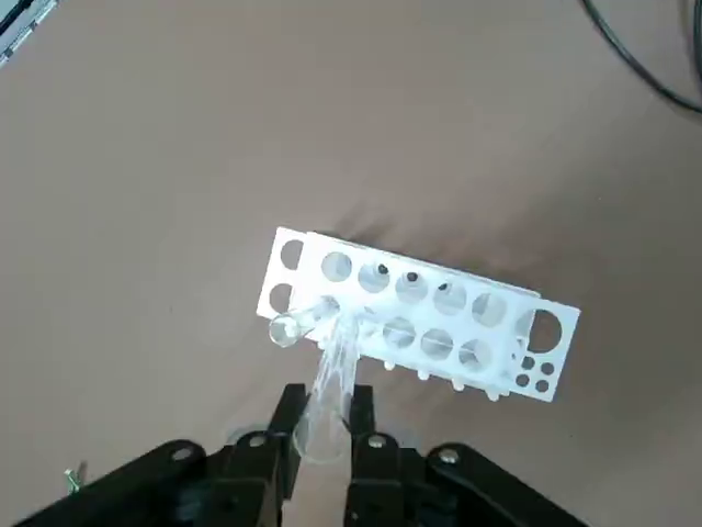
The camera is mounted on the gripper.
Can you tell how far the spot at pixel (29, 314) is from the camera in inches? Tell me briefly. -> 18.2 in or so.
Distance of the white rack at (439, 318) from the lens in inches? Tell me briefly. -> 11.9 in, roughly.
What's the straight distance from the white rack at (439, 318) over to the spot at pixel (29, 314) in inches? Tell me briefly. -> About 17.5 in.
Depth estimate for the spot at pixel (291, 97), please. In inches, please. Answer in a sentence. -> It's about 16.1 in away.
